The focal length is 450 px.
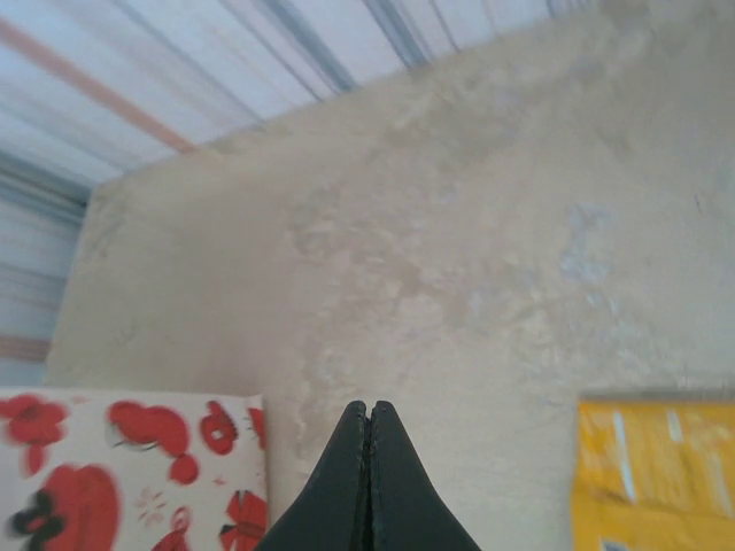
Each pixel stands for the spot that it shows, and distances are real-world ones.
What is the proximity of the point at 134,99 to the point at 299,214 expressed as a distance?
0.256 metres

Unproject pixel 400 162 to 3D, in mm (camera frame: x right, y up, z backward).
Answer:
(33, 104, -425)

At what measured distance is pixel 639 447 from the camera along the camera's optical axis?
264mm

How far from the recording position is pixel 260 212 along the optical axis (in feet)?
1.667

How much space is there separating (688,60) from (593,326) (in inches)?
7.92

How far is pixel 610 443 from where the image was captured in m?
0.273

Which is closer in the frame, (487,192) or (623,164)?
(623,164)

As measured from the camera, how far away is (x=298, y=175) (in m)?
0.495

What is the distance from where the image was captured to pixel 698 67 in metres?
0.311

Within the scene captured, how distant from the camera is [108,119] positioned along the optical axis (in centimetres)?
57.5

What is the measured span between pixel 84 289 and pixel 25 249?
14.8 cm

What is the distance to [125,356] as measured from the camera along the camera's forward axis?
0.563m

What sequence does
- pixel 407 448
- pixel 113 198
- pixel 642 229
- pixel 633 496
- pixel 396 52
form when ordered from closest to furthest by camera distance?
1. pixel 407 448
2. pixel 633 496
3. pixel 642 229
4. pixel 396 52
5. pixel 113 198

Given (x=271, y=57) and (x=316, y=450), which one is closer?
(x=316, y=450)

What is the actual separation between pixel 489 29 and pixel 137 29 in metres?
0.334

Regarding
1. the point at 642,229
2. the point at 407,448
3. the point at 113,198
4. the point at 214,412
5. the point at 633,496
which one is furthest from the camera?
the point at 113,198

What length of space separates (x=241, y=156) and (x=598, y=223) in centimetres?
41.3

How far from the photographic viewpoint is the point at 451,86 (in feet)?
1.375

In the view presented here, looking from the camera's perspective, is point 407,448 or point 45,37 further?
point 45,37

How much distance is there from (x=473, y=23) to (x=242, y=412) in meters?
0.400

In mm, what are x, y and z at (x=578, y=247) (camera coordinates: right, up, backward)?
(151, 18, -319)

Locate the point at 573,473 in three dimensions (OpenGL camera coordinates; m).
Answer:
(0.130, -0.125, -0.280)

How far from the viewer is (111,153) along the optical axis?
0.649 m
